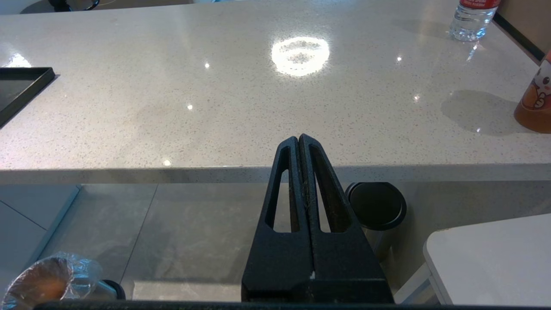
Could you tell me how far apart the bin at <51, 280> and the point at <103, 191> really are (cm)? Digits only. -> 56.0
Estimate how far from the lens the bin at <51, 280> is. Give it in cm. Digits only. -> 88.8
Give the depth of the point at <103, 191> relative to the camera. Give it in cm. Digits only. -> 138.3
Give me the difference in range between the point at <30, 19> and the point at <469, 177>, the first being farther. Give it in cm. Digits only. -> 42.2
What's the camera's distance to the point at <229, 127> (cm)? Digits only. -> 41.8
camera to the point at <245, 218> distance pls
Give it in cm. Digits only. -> 123.1
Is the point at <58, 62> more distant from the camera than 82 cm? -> No
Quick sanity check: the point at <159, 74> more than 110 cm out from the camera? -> No
